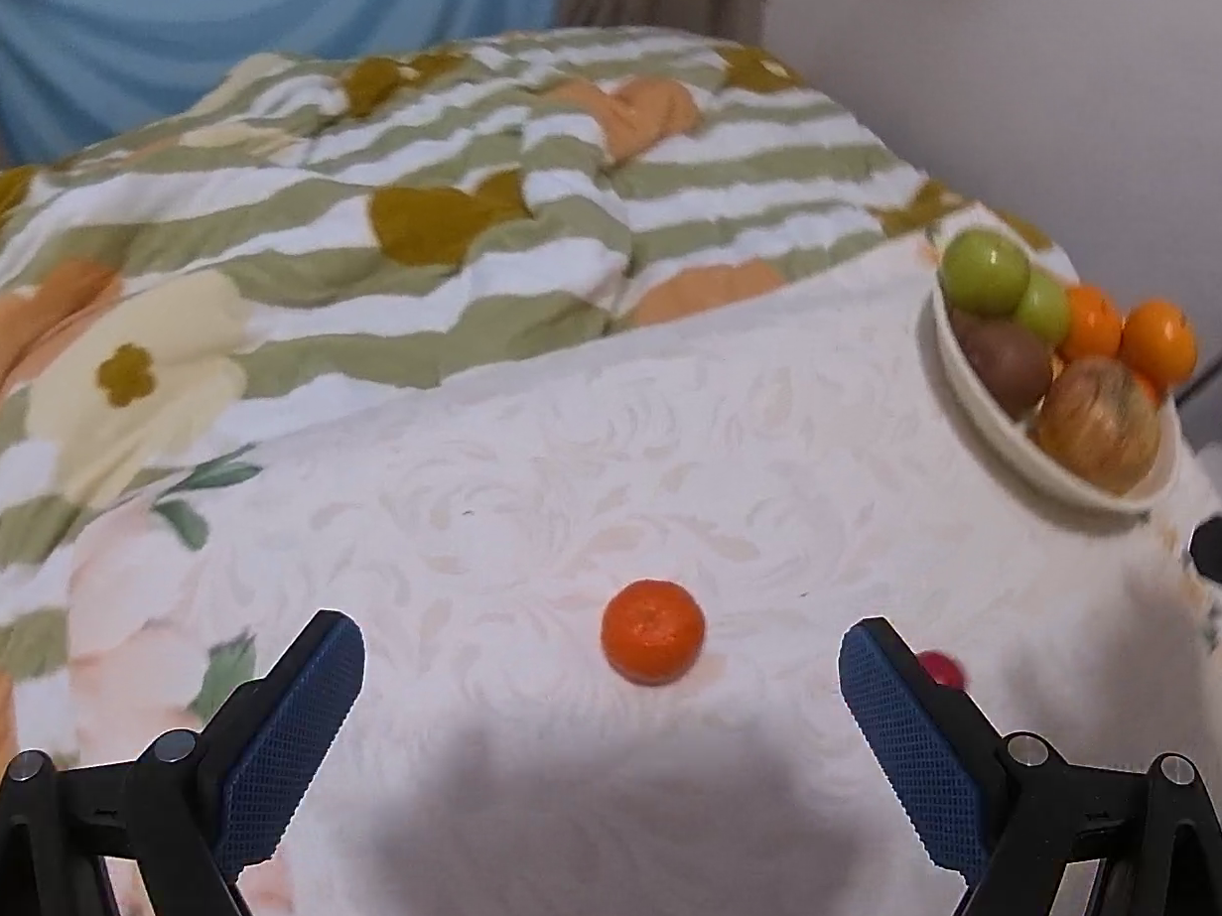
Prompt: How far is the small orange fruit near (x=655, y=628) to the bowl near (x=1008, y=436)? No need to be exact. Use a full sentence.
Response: The Euclidean distance from the small orange fruit near (x=655, y=628) to the bowl near (x=1008, y=436) measures 20 centimeters.

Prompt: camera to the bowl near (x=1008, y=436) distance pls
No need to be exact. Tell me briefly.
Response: The bowl near (x=1008, y=436) sits 25 centimeters from the camera.

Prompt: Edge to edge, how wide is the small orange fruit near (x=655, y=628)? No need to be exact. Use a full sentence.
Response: In reality, the small orange fruit near (x=655, y=628) is 4 centimeters wide.

